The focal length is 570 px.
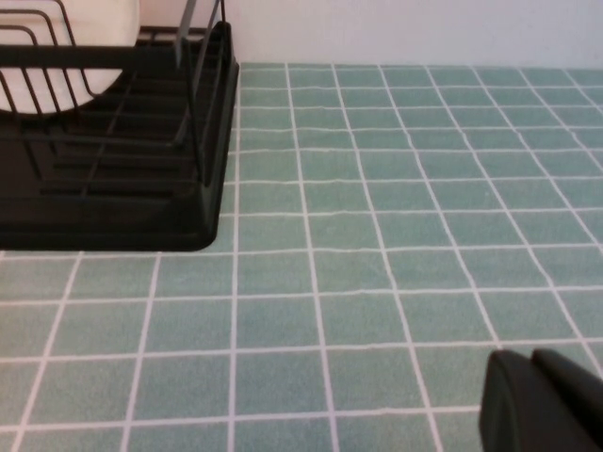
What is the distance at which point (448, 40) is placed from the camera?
496mm

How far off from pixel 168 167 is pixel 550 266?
235 mm

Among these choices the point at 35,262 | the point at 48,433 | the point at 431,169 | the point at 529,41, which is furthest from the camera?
the point at 529,41

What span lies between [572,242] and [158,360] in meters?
0.247

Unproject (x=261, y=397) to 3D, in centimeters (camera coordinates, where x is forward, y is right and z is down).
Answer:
(25.4, -1.4, 7.4)

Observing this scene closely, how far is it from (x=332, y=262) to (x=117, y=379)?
0.128 meters

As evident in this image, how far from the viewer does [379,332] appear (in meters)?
0.284

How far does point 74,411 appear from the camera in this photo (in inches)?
9.62

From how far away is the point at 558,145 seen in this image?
1.381 ft

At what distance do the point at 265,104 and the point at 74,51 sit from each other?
20.4 centimetres

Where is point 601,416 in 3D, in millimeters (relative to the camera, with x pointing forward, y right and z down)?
(86, 46, 28)

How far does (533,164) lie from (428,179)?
0.081 m

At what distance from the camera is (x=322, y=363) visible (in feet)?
0.881

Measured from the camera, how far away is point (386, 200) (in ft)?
1.194

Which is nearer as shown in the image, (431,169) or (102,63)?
(102,63)

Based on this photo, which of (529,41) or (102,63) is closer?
(102,63)

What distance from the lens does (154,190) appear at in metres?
0.332

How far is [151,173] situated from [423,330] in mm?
188

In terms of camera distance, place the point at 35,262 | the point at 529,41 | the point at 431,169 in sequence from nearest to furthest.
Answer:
the point at 35,262
the point at 431,169
the point at 529,41

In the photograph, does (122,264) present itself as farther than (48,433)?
Yes

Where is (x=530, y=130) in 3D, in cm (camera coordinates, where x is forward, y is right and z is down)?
(43.5, 17.9, -7.8)

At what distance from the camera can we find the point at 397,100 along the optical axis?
1.511 feet

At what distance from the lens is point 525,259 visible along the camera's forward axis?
12.94 inches
